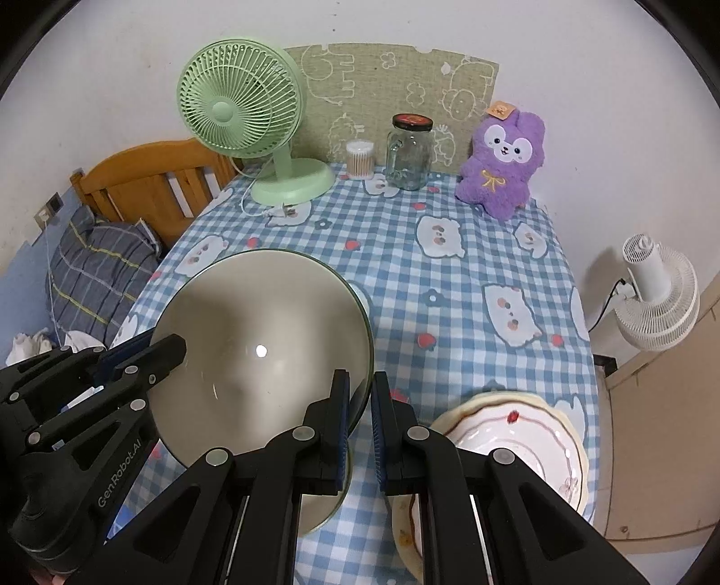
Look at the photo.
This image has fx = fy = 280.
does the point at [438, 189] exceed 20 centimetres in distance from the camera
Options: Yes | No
Yes
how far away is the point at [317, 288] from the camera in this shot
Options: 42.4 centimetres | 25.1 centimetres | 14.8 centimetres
14.8 centimetres
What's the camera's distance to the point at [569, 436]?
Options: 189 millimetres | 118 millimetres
189 millimetres
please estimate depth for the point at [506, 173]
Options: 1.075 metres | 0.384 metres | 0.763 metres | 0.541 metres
0.384 metres
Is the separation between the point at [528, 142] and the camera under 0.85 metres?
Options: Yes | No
Yes
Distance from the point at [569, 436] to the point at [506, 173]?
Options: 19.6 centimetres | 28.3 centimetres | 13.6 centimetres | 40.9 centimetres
40.9 centimetres
